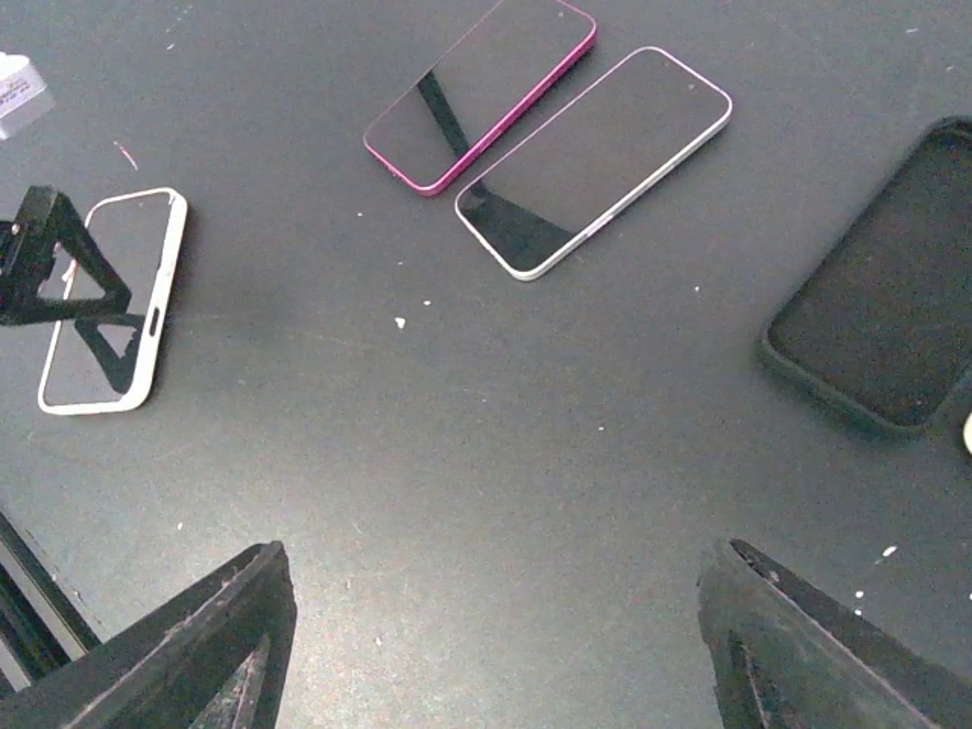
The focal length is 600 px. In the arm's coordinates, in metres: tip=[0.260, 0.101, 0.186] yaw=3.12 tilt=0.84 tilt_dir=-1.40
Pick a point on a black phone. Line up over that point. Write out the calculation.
Black phone: pixel (875, 330)
Going straight down, the gripper lands at: (582, 587)
Offset right in the picture ≈ 0.134 m
Offset up in the picture ≈ 0.104 m
Picture right, in the arm's axes = (cos(yaw), sin(yaw)) = (cos(3.12), sin(3.12)) = (-1.000, 0.022)
Picture up, in the arm's axes = (-sin(yaw), cos(yaw)) = (-0.022, -1.000)
Move = offset right · picture right + offset up · picture up = 0.134 · (-1.000, 0.022) + 0.104 · (-0.022, -1.000) = (-0.136, -0.101) m
New position = tip + move = (0.260, 0.101) + (-0.136, -0.101) = (0.124, 0.000) m
Length of the move = √((-0.136)² + (-0.101)²) = 0.169 m
Lined up before the move (within 0.02 m)? 0.169 ≥ 0.02, so no
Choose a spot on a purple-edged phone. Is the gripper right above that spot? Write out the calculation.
Purple-edged phone: pixel (527, 41)
Going straight down, the gripper lands at: (582, 587)
Offset right in the picture ≈ -0.013 m
Offset up in the picture ≈ 0.309 m
Picture right, in the arm's axes = (cos(yaw), sin(yaw)) = (cos(3.12), sin(3.12)) = (-1.000, 0.022)
Picture up, in the arm's axes = (-sin(yaw), cos(yaw)) = (-0.022, -1.000)
Move = offset right · picture right + offset up · picture up = -0.013 · (-1.000, 0.022) + 0.309 · (-0.022, -1.000) = (0.006, -0.309) m
New position = tip + move = (0.260, 0.101) + (0.006, -0.309) = (0.266, -0.208) m
Length of the move = √(0.006² + (-0.309)²) = 0.309 m
Lined up (within 0.02 m)? 0.309 ≥ 0.02, so no
